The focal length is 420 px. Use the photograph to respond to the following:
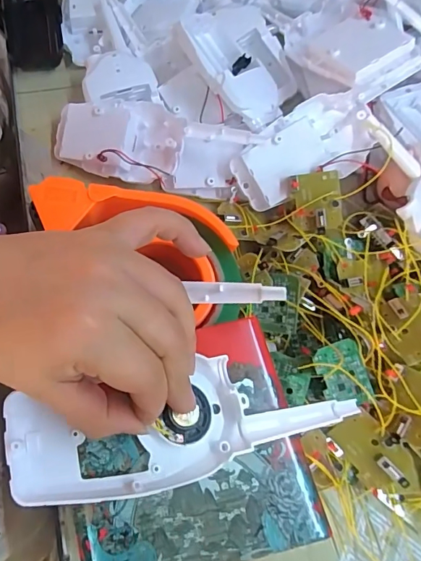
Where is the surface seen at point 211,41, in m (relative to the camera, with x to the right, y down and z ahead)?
(-0.005, -0.213, 0.369)

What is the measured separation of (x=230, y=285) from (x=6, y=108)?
42.3 centimetres

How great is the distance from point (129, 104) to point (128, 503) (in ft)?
0.920

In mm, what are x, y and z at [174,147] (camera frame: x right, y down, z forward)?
(-33, -107, 328)

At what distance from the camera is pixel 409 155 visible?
33.3 centimetres

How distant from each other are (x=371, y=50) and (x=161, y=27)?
0.564 ft

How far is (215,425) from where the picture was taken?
22.4 cm

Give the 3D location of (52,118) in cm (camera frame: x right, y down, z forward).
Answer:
(-14.7, -14.9, 35.1)

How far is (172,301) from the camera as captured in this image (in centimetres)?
18.6

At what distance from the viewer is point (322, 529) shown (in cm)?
22.7

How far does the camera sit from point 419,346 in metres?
0.322

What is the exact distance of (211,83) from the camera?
0.337 metres

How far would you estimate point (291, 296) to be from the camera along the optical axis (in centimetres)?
32.4

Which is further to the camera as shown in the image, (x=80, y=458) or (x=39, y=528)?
(x=39, y=528)

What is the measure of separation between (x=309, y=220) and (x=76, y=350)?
232mm

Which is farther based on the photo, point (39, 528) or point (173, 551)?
point (39, 528)

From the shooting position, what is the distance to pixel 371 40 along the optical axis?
34.3 cm

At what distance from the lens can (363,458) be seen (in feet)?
1.032

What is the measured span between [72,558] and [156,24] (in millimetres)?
425
